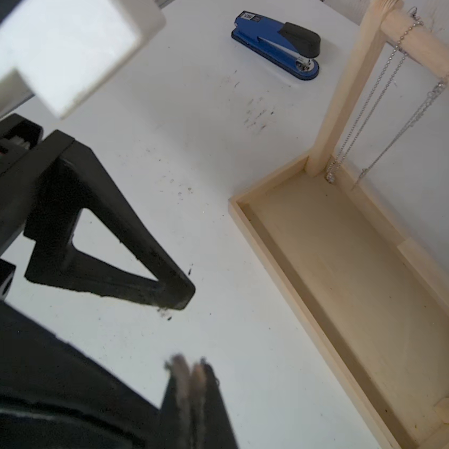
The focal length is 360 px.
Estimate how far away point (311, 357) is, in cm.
39.3
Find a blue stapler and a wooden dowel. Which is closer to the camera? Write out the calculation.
Blue stapler: pixel (287, 44), depth ≈ 53.8 cm
Wooden dowel: pixel (369, 44), depth ≈ 29.1 cm
Depths: 29.1 < 53.8
Closer: wooden dowel
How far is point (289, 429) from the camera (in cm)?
36.7
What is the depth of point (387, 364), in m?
0.38
